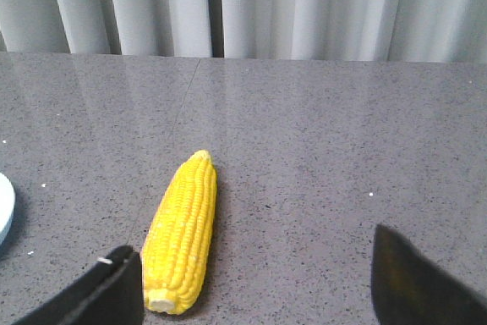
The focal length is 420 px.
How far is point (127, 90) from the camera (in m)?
0.61
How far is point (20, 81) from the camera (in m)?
0.63
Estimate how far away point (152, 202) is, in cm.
41.4
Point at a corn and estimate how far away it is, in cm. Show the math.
Position in the image: (176, 246)
Edges: (151, 225), (211, 236)
Size in pixels = sqrt((211 - 151)^2 + (236 - 225)^2) = 61 px
True size ≈ 4.8 cm
Depth = focal length * true size / size in pixels = 420 * 4.8 / 61 = 33.0 cm
